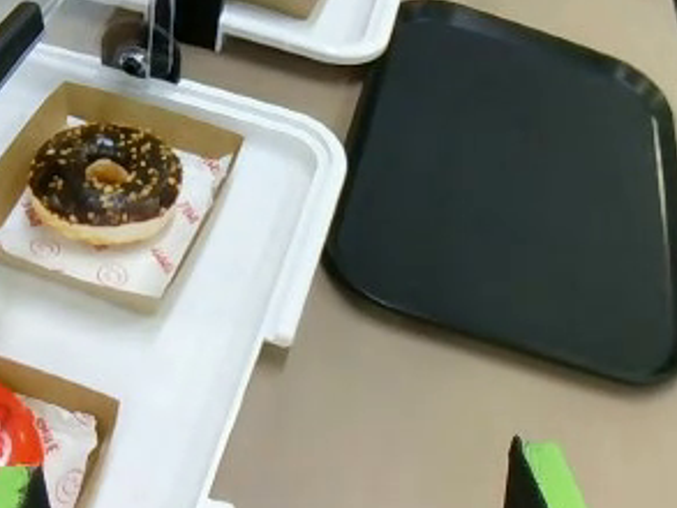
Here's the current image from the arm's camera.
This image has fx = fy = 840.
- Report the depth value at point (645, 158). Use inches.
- It's roughly 26.0 inches from the lens.
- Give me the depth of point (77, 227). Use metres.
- Looks like 0.459 metres.
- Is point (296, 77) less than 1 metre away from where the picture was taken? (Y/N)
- Y
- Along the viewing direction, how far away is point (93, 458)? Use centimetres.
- 38.9 centimetres.
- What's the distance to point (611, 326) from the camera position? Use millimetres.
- Roughly 539 millimetres.
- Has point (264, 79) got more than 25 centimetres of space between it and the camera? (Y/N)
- Y
